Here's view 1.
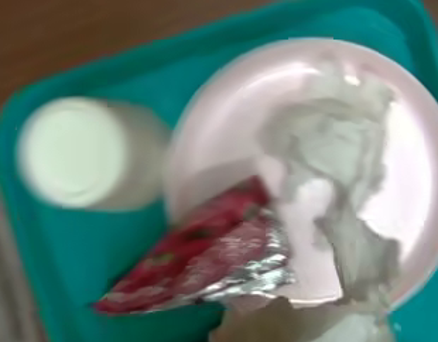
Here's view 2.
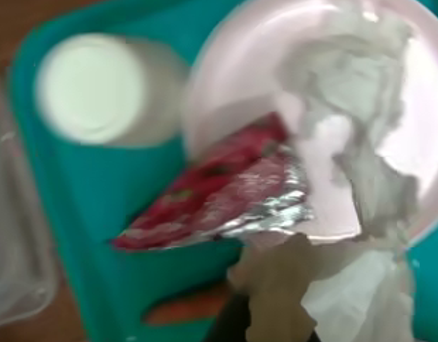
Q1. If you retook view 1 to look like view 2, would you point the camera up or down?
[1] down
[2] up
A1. [1]

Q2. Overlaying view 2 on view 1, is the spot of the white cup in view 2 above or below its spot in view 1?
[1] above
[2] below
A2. [1]

